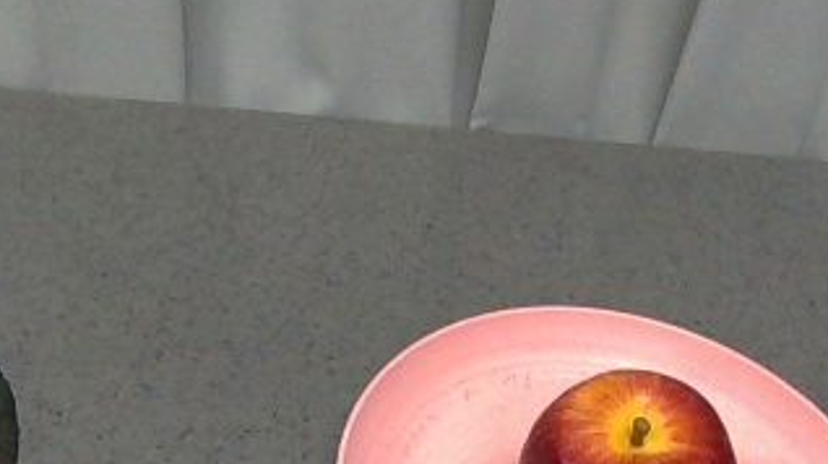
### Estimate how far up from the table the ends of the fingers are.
282 mm

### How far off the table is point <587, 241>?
0 mm

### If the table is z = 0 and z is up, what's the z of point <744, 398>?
21 mm

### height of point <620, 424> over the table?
76 mm

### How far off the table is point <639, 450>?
75 mm

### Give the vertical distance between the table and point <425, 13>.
90 mm

